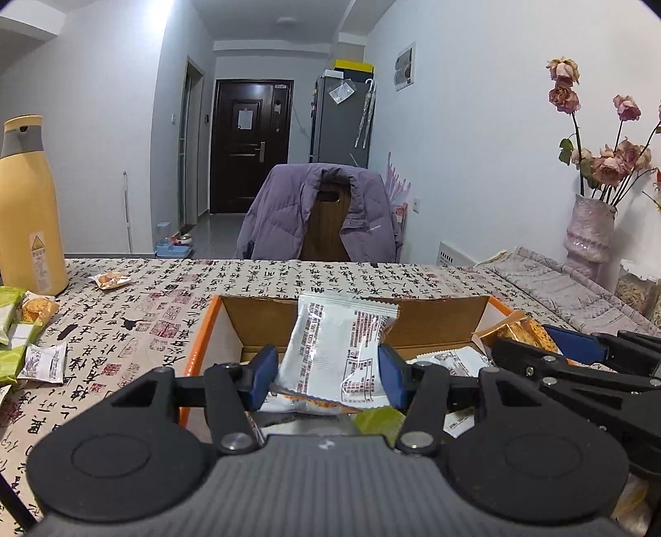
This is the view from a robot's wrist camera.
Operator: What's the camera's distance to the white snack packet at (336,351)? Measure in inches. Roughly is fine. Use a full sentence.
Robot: From the lens, the white snack packet at (336,351) is about 6 inches away.
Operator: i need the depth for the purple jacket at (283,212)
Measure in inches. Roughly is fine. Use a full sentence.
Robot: The picture puts the purple jacket at (283,212) at a depth of 43 inches.
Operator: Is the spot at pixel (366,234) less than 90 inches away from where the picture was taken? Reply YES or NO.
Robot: YES
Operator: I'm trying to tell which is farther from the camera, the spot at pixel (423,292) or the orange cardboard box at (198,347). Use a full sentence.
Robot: Between the spot at pixel (423,292) and the orange cardboard box at (198,347), the one lying at greater depth is the spot at pixel (423,292).
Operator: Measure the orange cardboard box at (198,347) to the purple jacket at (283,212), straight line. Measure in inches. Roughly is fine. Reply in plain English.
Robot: Straight-line distance, the orange cardboard box at (198,347) to the purple jacket at (283,212): 37 inches.
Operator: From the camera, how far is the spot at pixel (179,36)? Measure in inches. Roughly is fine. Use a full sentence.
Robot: The range from the camera to the spot at pixel (179,36) is 82 inches.
